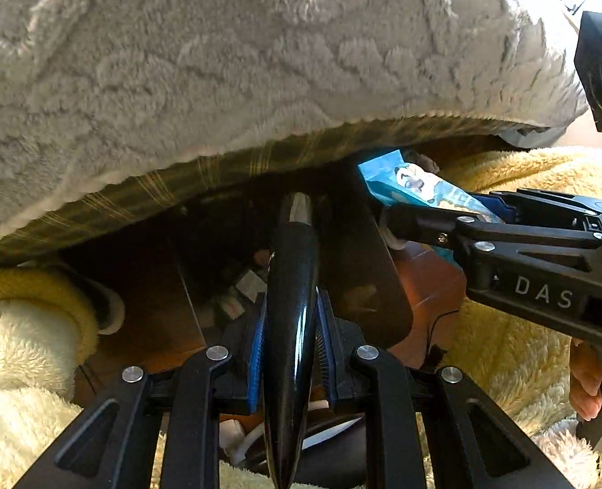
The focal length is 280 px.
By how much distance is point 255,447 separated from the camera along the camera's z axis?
12.98 inches

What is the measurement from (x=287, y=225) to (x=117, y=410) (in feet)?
0.329

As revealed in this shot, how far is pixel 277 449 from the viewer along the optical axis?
0.242ft

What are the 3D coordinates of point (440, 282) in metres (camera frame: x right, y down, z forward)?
(0.339, 0.096, 0.615)

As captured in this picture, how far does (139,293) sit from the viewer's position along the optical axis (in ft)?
1.355

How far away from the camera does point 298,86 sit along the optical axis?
0.114 metres

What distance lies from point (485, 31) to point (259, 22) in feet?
0.475

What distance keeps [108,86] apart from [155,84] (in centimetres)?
1.8

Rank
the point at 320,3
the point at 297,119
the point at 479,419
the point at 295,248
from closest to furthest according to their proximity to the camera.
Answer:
the point at 479,419, the point at 320,3, the point at 295,248, the point at 297,119

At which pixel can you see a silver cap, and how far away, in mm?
(299,209), 137 mm

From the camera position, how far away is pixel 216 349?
78 millimetres

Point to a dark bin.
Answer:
[360, 282]

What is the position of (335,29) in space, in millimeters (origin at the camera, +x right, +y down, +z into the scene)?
(15, -87, 88)

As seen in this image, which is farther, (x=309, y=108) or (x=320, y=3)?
(x=309, y=108)

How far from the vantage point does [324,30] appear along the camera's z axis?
0.285 feet

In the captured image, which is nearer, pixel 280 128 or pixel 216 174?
pixel 280 128

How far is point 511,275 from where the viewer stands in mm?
63

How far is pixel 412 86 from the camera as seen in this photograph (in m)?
0.146

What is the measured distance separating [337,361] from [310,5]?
0.121 m
